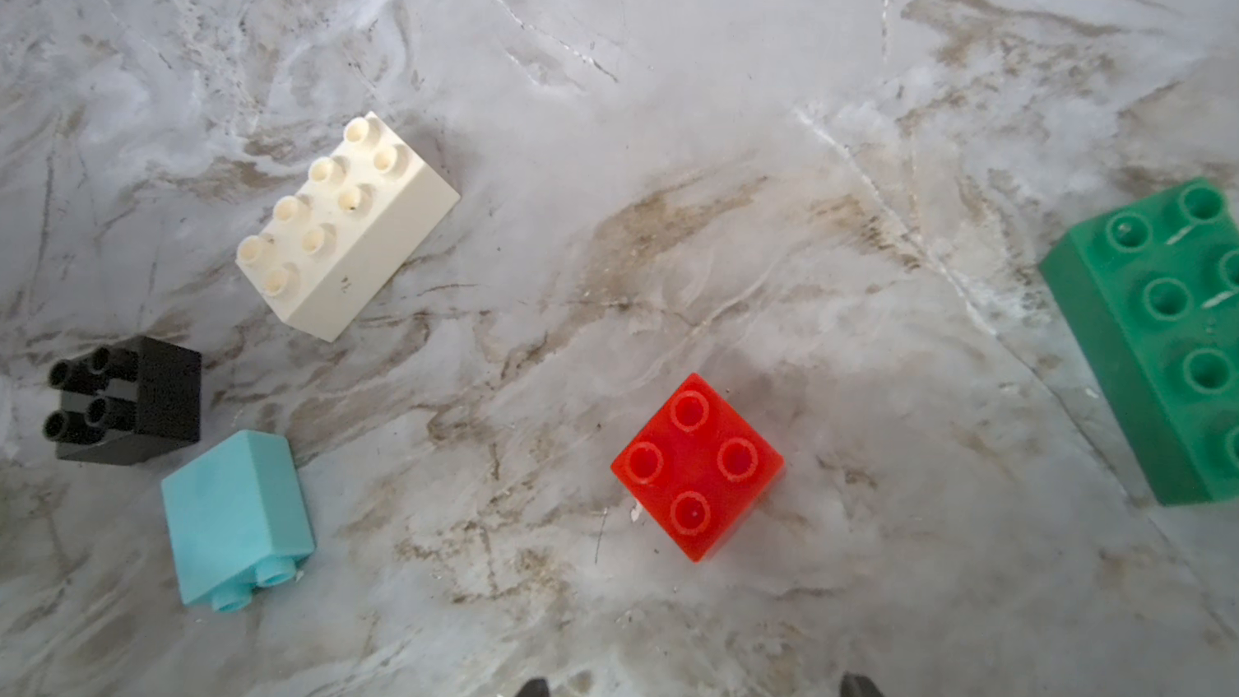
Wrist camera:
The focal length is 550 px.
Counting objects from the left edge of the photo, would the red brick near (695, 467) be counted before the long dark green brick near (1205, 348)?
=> Yes.
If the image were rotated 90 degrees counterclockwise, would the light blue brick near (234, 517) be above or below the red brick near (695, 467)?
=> Below.
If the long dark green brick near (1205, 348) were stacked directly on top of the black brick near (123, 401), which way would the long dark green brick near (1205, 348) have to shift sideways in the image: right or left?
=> Left.
